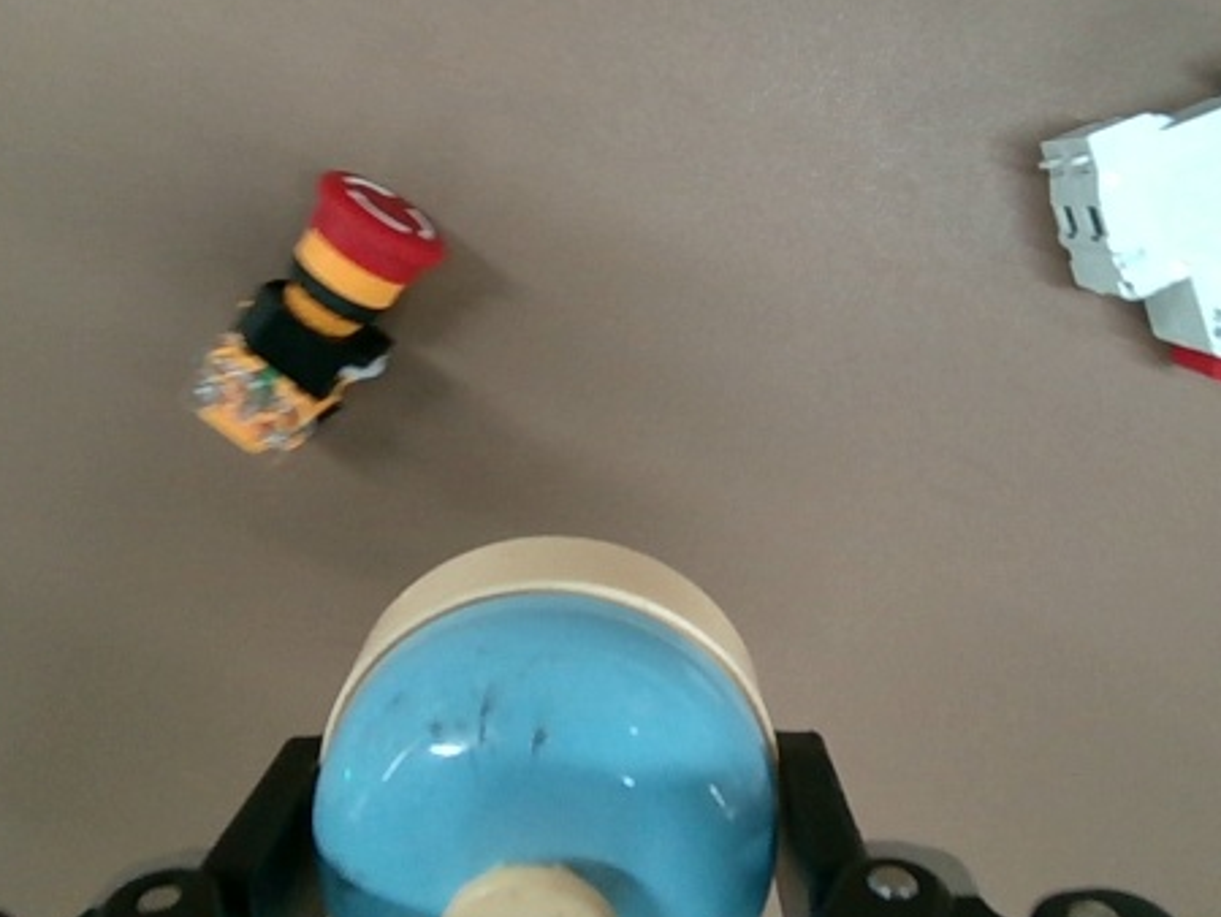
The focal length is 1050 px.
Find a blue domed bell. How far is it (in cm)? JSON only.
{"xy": [544, 793], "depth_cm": 11.7}
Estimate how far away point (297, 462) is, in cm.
31.9
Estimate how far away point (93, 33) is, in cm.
29.6
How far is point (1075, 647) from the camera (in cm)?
31.7
